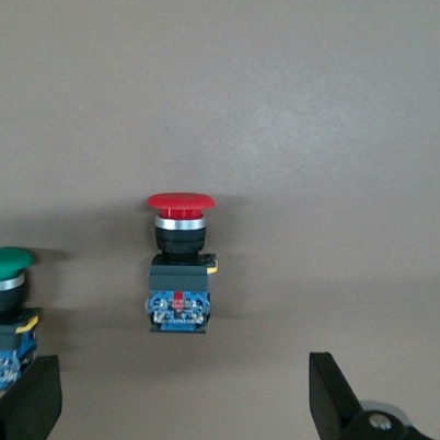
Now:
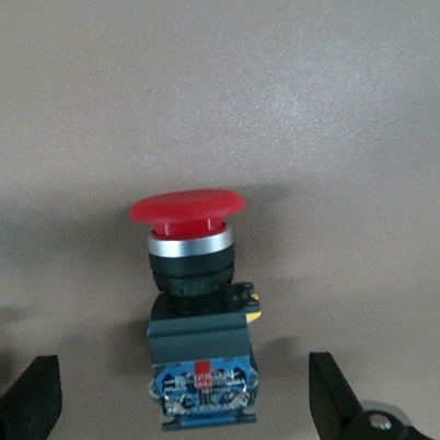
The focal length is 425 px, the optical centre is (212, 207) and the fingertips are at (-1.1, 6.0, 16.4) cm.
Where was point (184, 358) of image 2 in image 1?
[168, 289]
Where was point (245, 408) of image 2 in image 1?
[200, 325]
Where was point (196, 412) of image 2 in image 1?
[171, 322]
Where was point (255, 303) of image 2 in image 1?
[214, 263]
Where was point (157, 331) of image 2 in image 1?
[154, 271]
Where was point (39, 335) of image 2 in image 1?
[80, 270]
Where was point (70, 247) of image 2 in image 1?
[105, 218]
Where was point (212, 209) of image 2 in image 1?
[197, 205]
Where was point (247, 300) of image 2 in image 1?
[209, 261]
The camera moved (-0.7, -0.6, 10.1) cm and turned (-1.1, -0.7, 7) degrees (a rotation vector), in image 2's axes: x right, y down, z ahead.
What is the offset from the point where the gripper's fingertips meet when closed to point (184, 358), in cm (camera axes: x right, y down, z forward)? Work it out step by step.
Same point in image 1: (168, 289)
Lens distortion: small
Without the rotation = (168, 289) rotated by (1.1, 0.7, -7) degrees = (183, 285)
Disparity in y = 285 − 358 = -73 px
Pixels from centre = 285 − 207 = 78 px
Depth = (focal length × move down − pixels from centre × move ahead) / disparity = (425 × (-0.6) − 78 × 10.1) / (-73) = (-255 − 787.8) / (-73) = -1042.8 / (-73) = 14.3 cm
Right of the camera = (x − centre x) × depth / focal length = (184 − 212) × 14.3 / 425 = -0.9 cm
Down from the camera = (y − centre y) × depth / focal length = (358 − 207) × 14.3 / 425 = 5.1 cm
Offset = (right, down, depth) − fingertips = (-0.9, 5.1, 14.3) − (-1.1, 6.0, 16.4) = (0.2, -0.9, -2.1) cm
Between the fingers? maybe
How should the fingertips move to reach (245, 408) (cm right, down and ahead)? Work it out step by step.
Same point in image 1: (200, 325)
Lens distortion: small
Without the rotation = (200, 325) rotated by (1.1, 0.7, -7) degrees = (219, 317)
Disparity in y = 317 − 408 = -91 px
Pixels from centre = 317 − 207 = 110 px
Depth = (focal length × move down − pixels from centre × move ahead) / disparity = (425 × (-0.6) − 110 × 10.1) / (-91) = (-255 − 1111) / (-91) = -1366 / (-91) = 15.0 cm
Right of the camera = (x − centre x) × depth / focal length = (245 − 212) × 15.0 / 425 = 1.2 cm
Down from the camera = (y − centre y) × depth / focal length = (408 − 207) × 15.0 / 425 = 7.1 cm
Offset = (right, down, depth) − fingertips = (1.2, 7.1, 15.0) − (-1.1, 6.0, 16.4) = (2.3, 1.1, -1.4) cm
Between the fingers? maybe
